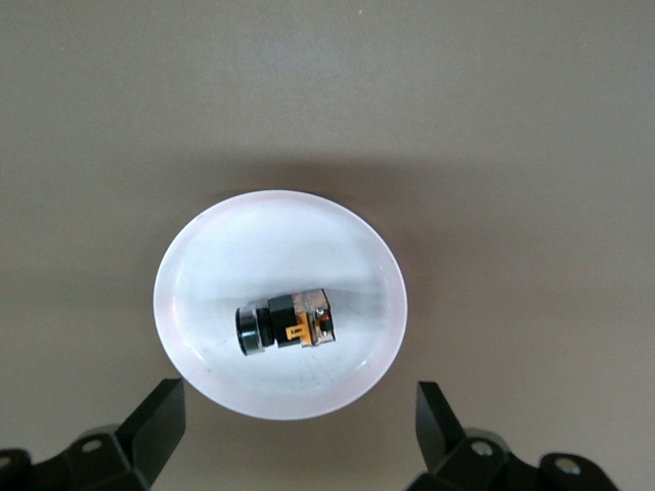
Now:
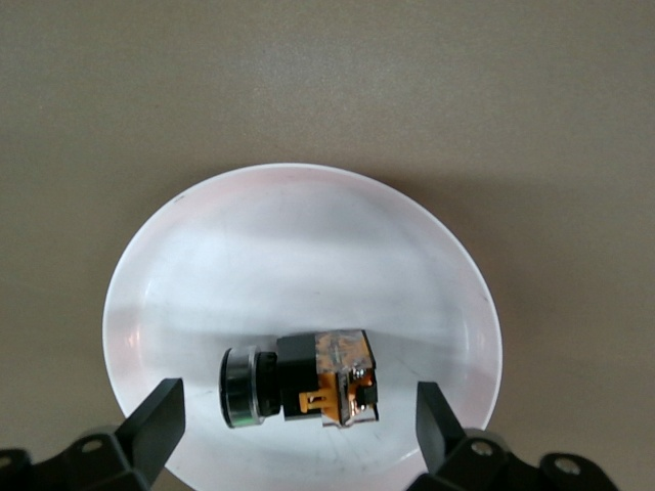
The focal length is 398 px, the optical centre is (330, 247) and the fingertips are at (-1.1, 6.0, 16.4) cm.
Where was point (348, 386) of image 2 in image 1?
[315, 321]
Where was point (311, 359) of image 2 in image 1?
[291, 308]
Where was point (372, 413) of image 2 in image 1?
[330, 336]
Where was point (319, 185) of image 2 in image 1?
[287, 201]
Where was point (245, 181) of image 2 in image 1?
[238, 202]
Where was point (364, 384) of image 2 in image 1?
[324, 319]
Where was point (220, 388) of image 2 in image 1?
[237, 331]
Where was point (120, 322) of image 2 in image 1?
[163, 301]
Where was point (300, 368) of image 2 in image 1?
[284, 313]
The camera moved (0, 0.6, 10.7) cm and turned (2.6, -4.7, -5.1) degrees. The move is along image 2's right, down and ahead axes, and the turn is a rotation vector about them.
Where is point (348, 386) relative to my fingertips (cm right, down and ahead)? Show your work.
Match in image 1: (315, 321)
Lens distortion: small
With the camera's turn undone = (315, 321) rotated by (-2.6, 4.7, 5.1) degrees = (340, 340)
Disparity in y = 340 - 386 = -46 px
Pixels from centre = 340 - 247 = 93 px
Depth = (focal length * move down - pixels from centre * move ahead) / disparity = (398 * 0.6 - 93 * 10.7) / (-46) = (238.8 - 995.1) / (-46) = -756.3 / (-46) = 16.4 cm
Right of the camera = (x - centre x) * depth / focal length = (348 - 330) * 16.4 / 398 = 0.7 cm
Down from the camera = (y - centre y) * depth / focal length = (386 - 247) * 16.4 / 398 = 5.7 cm
From the fingertips = (right, down, depth) - fingertips = (0.7, 5.7, 16.4) - (-1.1, 6.0, 16.4) = (1.8, -0.3, 0.0) cm
Between the fingers? yes
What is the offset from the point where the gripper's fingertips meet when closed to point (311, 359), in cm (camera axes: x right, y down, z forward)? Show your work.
Match in image 1: (291, 308)
Lens distortion: small
With the camera's turn undone = (291, 308) rotated by (-2.6, 4.7, 5.1) degrees = (317, 324)
Disparity in y = 324 - 359 = -35 px
Pixels from centre = 324 - 247 = 77 px
Depth = (focal length * move down - pixels from centre * move ahead) / disparity = (398 * 0.6 - 77 * 10.7) / (-35) = (238.8 - 823.9) / (-35) = -585.1 / (-35) = 16.7 cm
Right of the camera = (x - centre x) * depth / focal length = (311 - 330) * 16.7 / 398 = -0.8 cm
Down from the camera = (y - centre y) * depth / focal length = (359 - 247) * 16.7 / 398 = 4.7 cm
From the fingertips = (right, down, depth) - fingertips = (-0.8, 4.7, 16.7) - (-1.1, 6.0, 16.4) = (0.3, -1.3, 0.3) cm
Between the fingers? maybe
